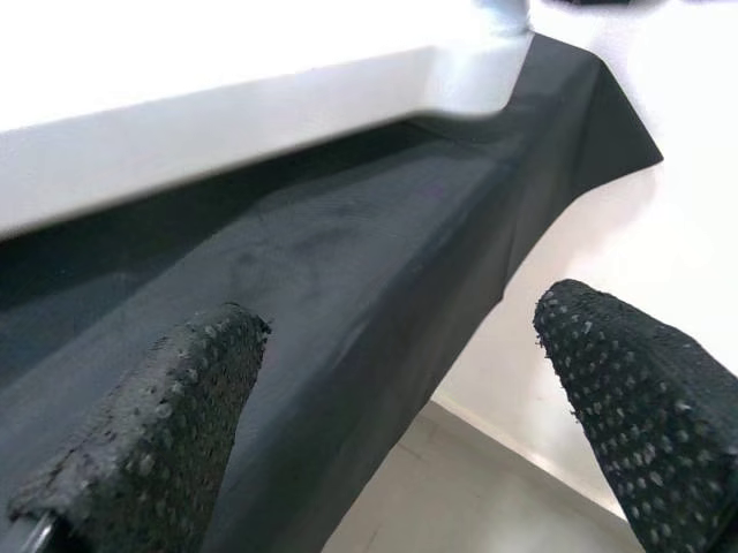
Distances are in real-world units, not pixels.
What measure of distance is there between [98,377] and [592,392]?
15.7 cm

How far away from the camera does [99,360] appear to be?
16.7 cm

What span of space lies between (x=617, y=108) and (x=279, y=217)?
334 mm

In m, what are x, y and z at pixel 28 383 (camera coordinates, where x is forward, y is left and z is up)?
(0.159, 0.117, -0.037)

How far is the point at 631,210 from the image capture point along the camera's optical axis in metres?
0.471

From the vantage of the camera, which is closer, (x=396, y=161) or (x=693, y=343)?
(x=693, y=343)

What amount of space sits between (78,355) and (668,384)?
17.8cm

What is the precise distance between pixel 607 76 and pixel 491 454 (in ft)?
2.184

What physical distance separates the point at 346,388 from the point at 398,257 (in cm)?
6.7

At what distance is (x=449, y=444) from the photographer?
2.814ft

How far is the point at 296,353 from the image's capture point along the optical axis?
0.179 meters

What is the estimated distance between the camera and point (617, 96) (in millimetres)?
402

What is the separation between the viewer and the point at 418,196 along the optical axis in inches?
9.88

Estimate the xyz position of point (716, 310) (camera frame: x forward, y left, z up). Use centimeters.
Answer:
(47.3, -34.8, -3.6)

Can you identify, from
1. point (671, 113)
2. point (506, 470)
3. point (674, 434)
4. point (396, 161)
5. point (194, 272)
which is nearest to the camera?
point (674, 434)

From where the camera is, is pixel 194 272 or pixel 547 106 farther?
pixel 547 106

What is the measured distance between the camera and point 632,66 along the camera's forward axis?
1.334 ft

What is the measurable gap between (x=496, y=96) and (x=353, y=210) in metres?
0.112

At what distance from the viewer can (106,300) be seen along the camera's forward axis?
18.1 centimetres

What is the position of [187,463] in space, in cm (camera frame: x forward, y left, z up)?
(6.7, 2.7, -2.7)

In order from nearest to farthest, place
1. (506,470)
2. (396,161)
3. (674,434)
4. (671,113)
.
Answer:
(674,434) < (396,161) < (671,113) < (506,470)

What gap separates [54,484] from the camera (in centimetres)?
5.2

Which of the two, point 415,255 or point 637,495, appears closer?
point 637,495
